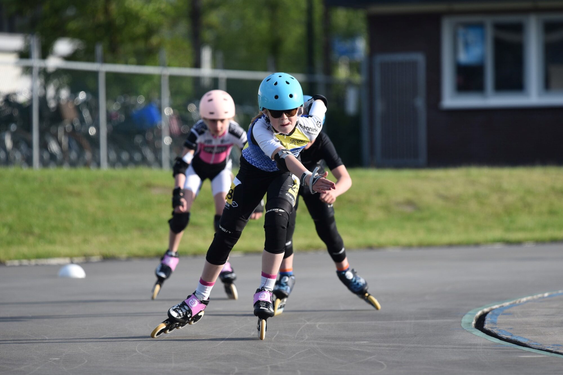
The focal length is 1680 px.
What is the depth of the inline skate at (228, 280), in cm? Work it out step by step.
Opposite edges: (223, 266), (237, 299)
Actual span parallel to the image plane ≈ 34.4 cm
Span in the image = sqrt((237 - 223)^2 + (299 - 266)^2) = 36 px
Depth = focal length * actual span / span in the image = 1680 * 34.4 / 36 = 1605.3 cm
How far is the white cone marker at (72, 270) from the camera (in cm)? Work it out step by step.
Opposite edges: (58, 273), (85, 274)
Actual span parallel to the image plane ≈ 34.3 cm
Span in the image = sqrt((85 - 58)^2 + (274 - 273)^2) = 27 px
Depth = focal length * actual span / span in the image = 1680 * 34.3 / 27 = 2134.2 cm
